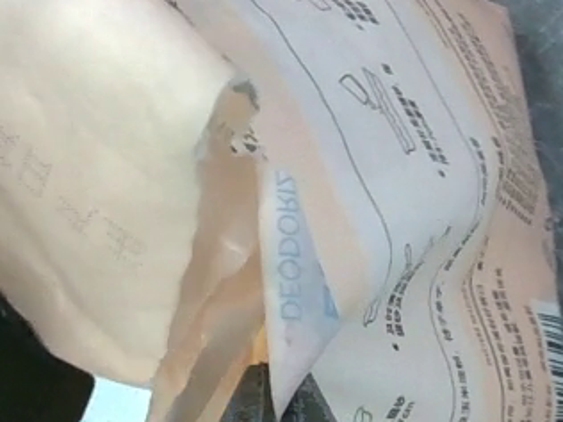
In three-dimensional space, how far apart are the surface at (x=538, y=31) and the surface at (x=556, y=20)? Estimated: 0.8 cm.
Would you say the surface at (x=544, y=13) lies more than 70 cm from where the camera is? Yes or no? no
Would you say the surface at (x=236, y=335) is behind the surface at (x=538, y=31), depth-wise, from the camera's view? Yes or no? no
